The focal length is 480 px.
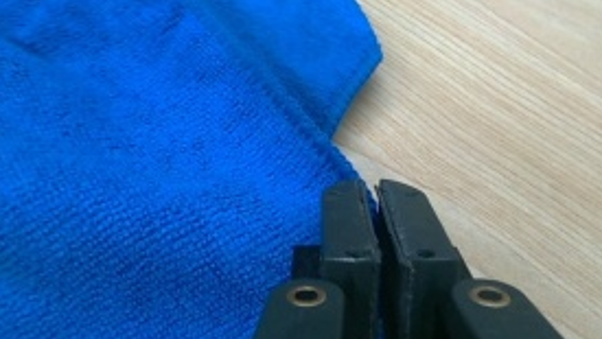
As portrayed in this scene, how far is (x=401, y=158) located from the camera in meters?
0.15

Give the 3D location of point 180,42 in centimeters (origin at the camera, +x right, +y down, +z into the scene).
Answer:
(-3.6, -3.8, 14.8)

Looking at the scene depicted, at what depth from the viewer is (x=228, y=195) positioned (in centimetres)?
11.3

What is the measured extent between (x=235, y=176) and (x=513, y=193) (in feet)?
0.28

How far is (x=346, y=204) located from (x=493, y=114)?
9.4 cm

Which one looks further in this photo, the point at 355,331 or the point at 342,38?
the point at 342,38

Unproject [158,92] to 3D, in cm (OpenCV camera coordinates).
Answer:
(-4.2, -2.3, 14.5)

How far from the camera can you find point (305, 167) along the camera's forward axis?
11.8 centimetres

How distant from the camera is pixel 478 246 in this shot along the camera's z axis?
0.445 ft

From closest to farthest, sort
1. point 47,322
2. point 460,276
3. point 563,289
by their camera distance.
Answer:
point 460,276 < point 47,322 < point 563,289

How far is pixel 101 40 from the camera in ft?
0.52

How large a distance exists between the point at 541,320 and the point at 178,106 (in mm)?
111

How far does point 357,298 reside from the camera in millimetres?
75

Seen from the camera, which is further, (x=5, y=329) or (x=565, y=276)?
(x=565, y=276)

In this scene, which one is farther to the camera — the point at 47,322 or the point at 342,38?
the point at 342,38

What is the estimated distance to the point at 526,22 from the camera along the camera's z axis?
0.614 ft

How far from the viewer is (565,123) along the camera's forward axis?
0.518 feet

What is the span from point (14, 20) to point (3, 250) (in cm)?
11.3

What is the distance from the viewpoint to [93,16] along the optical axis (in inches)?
6.37

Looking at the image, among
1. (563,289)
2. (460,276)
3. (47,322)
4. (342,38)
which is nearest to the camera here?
(460,276)

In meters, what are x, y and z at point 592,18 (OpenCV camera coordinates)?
(0.117, -0.061, 0.186)

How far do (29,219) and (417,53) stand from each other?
14.0cm

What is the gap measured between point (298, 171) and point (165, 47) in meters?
0.07
